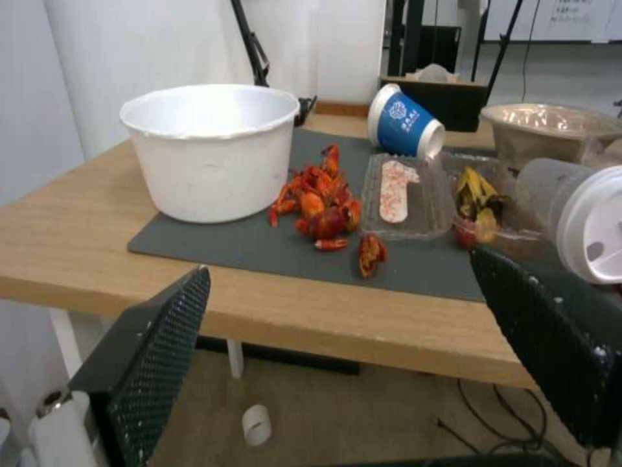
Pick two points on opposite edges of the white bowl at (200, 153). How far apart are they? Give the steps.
True span ≈ 16.7 cm
Endpoints: (135, 153), (289, 153)
Span in pixels = 289 - 135 = 154 px
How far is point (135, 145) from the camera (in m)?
0.328
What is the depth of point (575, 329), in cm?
7.3
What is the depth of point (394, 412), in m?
1.008
